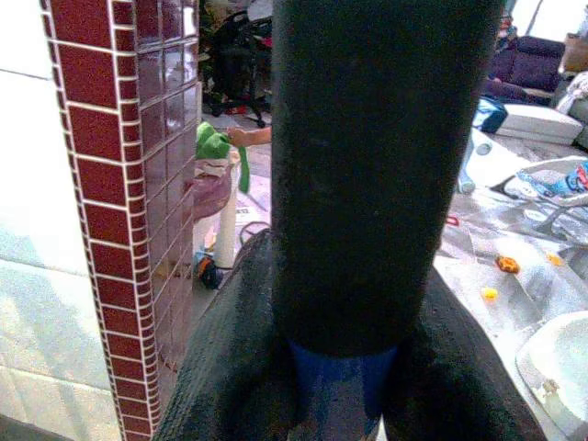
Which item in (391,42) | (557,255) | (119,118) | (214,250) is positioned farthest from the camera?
(557,255)

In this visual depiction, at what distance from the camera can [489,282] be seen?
1.183 meters

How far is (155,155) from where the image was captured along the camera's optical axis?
348mm

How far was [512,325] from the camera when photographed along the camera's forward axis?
1046 millimetres

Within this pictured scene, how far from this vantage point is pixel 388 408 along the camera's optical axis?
0.212 feet

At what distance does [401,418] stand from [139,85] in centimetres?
30.8

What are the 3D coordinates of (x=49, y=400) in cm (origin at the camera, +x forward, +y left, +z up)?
(57.9, 39.1, -29.2)

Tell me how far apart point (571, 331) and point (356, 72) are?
1.148 metres

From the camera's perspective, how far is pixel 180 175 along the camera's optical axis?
16.56 inches

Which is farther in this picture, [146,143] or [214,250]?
[214,250]

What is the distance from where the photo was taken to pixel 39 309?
0.462m

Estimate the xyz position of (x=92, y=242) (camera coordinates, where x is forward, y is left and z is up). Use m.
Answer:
(0.375, 0.209, -0.027)

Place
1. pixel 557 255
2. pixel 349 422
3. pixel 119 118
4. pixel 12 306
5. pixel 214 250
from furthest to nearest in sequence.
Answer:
pixel 557 255
pixel 214 250
pixel 12 306
pixel 119 118
pixel 349 422

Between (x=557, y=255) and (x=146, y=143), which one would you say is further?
(x=557, y=255)

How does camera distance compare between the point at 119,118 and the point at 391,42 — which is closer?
the point at 391,42

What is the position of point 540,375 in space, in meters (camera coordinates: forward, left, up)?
(0.878, -0.591, -0.383)

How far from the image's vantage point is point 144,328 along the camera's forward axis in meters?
0.435

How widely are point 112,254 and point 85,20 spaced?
8.59 inches

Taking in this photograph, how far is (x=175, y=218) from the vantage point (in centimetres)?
43.1

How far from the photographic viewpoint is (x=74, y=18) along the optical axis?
266 millimetres

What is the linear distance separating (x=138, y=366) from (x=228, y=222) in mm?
566

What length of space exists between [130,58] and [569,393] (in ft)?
3.544

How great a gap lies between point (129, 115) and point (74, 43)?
0.202ft
